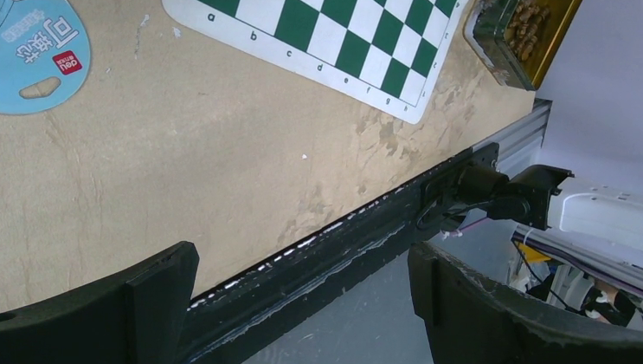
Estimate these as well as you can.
Work out whether the spot at column 319, row 66 or the spot at column 621, row 8 is the more distant one. Use a full sentence.
Between the spot at column 621, row 8 and the spot at column 319, row 66, the one that lies farther from the camera is the spot at column 621, row 8.
is the spot at column 456, row 174 further away than 1000 mm from cam
Nope.
Depth estimate for the spot at column 397, row 118, please. I need it in mm. Use a full sentence.
Relative to the camera, the spot at column 397, row 118 sits at a depth of 453 mm.
